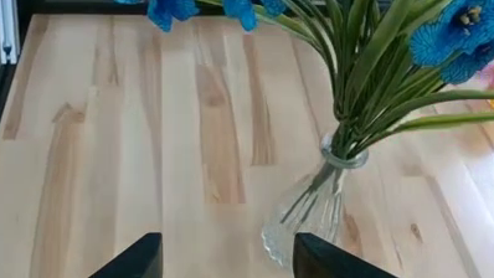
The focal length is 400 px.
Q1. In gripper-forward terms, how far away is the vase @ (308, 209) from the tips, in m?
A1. 0.212 meters

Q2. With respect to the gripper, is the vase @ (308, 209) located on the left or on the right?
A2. Right

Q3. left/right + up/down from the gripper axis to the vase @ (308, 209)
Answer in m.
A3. Right by 0.080 meters, down by 0.081 meters

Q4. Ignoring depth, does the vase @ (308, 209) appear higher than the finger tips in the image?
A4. Yes

